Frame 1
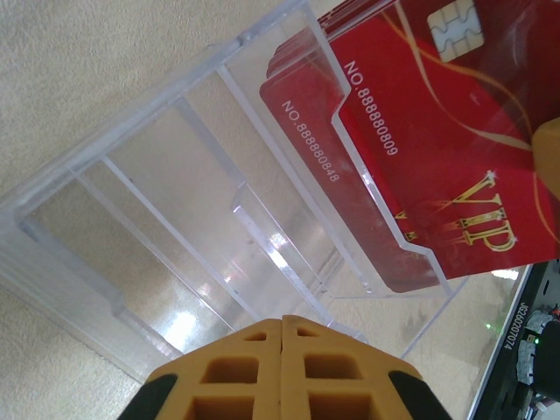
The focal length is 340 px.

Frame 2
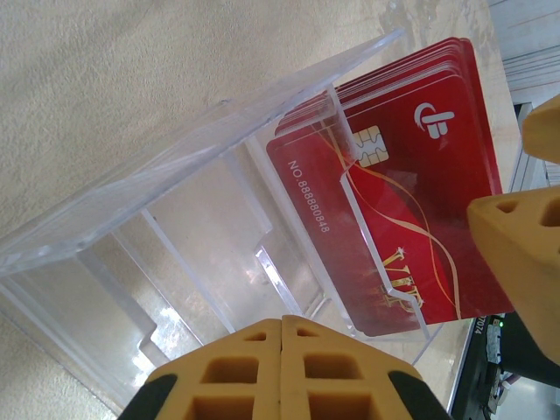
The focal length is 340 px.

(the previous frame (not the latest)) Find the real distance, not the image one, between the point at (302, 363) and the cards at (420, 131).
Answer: I'd say 6.4 centimetres.
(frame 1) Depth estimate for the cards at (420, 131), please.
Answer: Maybe 8.8 centimetres.
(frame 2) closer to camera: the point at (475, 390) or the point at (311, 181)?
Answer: Should be the point at (311, 181).
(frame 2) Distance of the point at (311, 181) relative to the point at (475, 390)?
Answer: About 30.7 centimetres.
